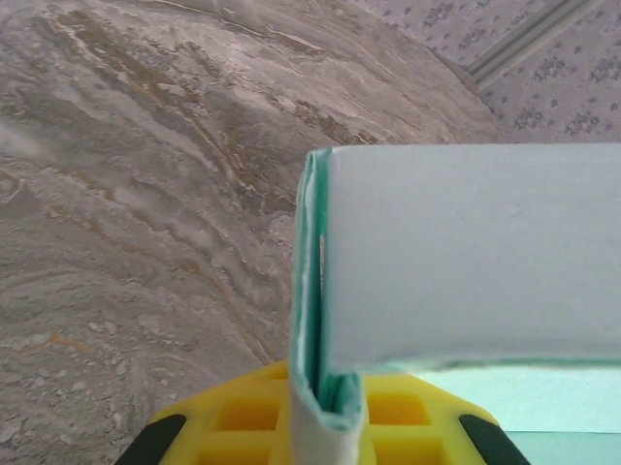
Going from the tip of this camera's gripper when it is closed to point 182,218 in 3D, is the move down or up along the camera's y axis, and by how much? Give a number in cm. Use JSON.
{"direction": "up", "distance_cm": 4.3}

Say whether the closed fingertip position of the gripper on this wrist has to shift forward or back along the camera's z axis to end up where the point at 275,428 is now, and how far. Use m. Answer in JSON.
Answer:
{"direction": "back", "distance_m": 0.031}

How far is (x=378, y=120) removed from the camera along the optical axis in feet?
1.26

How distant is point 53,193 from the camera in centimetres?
16.4

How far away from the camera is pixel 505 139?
0.64m

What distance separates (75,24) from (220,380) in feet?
0.67

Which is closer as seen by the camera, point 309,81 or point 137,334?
point 137,334

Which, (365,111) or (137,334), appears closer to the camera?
(137,334)

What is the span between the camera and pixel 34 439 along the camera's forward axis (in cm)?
12.8

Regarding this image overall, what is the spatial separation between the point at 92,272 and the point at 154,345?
0.134ft

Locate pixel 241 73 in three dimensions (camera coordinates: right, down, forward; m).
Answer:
(-0.054, -0.117, 0.278)

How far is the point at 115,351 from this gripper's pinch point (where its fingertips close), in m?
0.10

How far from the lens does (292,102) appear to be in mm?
304

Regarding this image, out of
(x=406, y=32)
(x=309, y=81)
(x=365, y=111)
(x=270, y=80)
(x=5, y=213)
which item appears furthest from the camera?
(x=406, y=32)

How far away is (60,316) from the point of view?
147mm

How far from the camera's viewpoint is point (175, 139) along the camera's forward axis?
0.711 feet

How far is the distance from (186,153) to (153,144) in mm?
18

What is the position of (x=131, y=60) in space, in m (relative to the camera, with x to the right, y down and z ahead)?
(-0.107, -0.101, 0.220)

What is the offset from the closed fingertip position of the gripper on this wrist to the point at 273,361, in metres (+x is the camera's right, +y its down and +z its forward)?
(-0.023, 0.032, 0.104)

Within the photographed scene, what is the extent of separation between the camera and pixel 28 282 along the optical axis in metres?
0.14

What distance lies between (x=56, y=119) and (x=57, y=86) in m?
0.02

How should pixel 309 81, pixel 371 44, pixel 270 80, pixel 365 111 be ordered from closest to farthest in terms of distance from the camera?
pixel 270 80 < pixel 309 81 < pixel 365 111 < pixel 371 44

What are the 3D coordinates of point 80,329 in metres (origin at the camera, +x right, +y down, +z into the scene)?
(-0.093, 0.038, 0.150)

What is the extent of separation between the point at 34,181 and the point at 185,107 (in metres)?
0.10

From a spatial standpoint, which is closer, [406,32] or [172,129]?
[172,129]

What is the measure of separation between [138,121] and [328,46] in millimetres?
244

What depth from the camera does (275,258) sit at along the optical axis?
22.7 centimetres
